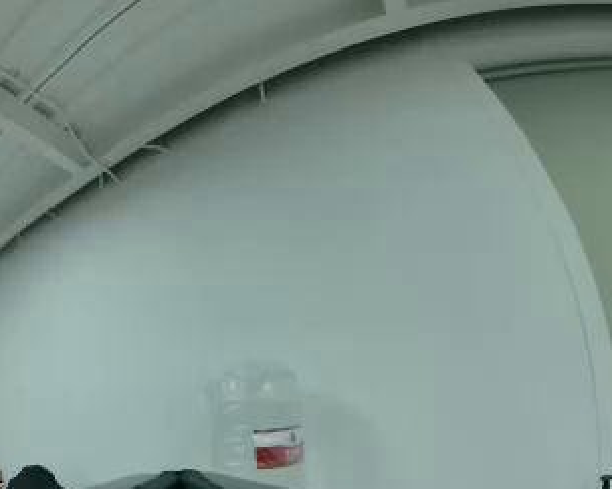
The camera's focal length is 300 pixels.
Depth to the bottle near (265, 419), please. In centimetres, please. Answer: Roughly 68.8 centimetres.
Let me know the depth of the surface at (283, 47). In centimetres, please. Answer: Its depth is about 146.3 centimetres.
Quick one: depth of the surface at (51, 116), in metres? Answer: Roughly 1.389 metres from the viewpoint.
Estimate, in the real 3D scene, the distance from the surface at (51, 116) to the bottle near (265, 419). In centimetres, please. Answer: Around 198.0 centimetres.
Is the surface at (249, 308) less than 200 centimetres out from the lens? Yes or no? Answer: yes
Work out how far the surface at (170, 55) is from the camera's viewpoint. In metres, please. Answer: Approximately 1.410 metres.
